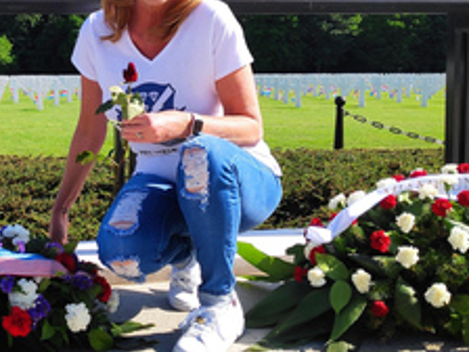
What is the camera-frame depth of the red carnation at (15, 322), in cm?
257.2
